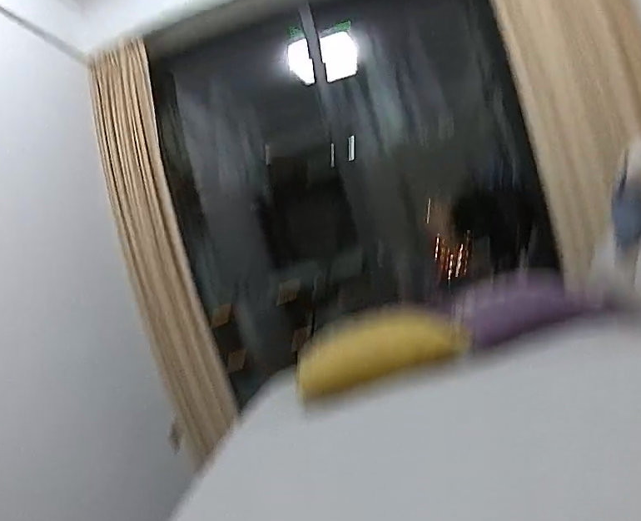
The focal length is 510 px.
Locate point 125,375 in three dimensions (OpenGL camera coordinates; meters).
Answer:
(-0.979, -0.498, -2.381)

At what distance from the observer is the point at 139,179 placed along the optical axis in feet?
9.248

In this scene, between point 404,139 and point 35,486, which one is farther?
point 404,139

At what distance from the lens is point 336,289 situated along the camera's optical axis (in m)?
3.303

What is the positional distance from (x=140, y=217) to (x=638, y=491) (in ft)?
9.083

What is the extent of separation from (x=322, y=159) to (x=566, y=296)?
219.6 cm

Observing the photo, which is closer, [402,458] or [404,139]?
[402,458]

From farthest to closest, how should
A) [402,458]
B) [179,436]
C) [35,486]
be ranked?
[179,436]
[35,486]
[402,458]

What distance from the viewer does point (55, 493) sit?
1546 mm

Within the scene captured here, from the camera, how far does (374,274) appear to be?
3.283 meters

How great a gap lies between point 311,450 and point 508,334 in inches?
25.03

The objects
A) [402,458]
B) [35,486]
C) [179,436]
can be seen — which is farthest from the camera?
[179,436]

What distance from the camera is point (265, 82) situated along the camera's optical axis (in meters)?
3.289

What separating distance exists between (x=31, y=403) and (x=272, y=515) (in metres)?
1.382

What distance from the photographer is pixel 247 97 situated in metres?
3.296

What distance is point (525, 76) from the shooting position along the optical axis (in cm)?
279.6

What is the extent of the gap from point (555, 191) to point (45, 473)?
2.858 metres

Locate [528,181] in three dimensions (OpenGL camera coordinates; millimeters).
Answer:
(1294, 556, -3132)

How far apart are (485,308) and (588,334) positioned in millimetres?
293

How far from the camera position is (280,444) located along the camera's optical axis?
1.030 m

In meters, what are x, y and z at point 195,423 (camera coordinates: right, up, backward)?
(-0.719, -0.852, -2.707)

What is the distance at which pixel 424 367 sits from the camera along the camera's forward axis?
125.5cm

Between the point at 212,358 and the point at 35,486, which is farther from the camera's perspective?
the point at 212,358
